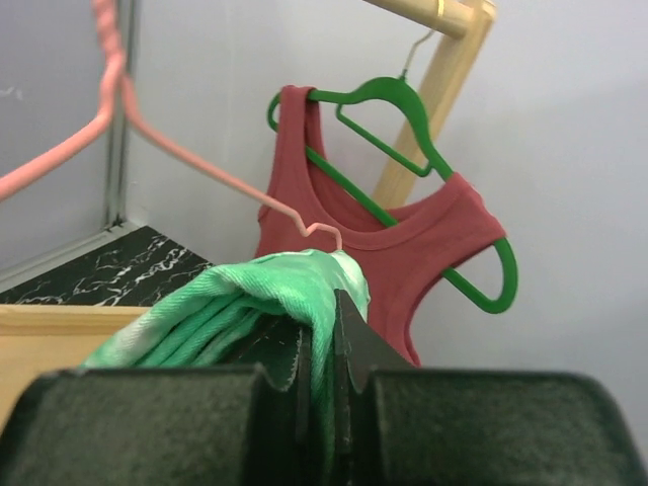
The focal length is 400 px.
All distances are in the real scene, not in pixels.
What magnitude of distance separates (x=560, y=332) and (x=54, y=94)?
89.0 centimetres

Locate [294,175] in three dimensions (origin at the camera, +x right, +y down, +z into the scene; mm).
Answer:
(-44, -94, 520)

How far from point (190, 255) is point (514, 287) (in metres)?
0.676

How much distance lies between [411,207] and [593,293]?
0.369 m

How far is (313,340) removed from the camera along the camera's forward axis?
100mm

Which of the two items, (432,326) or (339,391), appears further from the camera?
(432,326)

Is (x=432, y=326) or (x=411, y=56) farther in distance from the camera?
(x=432, y=326)

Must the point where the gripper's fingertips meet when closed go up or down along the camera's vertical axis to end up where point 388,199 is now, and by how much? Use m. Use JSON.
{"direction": "up", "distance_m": 0.076}

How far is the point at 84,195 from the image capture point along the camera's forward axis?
783 mm

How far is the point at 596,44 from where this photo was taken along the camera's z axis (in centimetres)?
46.3

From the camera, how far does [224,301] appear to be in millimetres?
109

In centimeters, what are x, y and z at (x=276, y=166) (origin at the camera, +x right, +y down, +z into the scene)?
(-7.1, -11.3, 55.3)

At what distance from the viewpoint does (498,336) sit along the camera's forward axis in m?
0.664

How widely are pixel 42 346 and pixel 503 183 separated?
69.8 cm

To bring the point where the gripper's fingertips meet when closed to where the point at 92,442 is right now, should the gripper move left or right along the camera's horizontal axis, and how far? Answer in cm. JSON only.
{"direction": "left", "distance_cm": 1.7}

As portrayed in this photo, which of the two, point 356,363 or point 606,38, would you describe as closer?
point 356,363

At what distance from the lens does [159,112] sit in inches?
28.84

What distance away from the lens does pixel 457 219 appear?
0.355m

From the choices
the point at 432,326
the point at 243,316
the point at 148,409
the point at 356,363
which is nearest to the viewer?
the point at 148,409

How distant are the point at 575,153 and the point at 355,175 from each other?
30.7 centimetres

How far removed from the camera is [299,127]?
0.500 metres

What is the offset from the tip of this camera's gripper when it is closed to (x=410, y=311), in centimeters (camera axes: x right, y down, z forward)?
(8.9, 4.8, 26.9)

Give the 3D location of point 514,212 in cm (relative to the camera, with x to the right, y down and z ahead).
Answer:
(27.1, -5.1, 57.3)

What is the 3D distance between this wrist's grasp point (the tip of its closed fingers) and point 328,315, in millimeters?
42

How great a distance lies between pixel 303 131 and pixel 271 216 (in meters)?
0.133

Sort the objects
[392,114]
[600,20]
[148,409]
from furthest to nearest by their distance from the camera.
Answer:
[392,114], [600,20], [148,409]

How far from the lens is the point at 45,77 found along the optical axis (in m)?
0.603
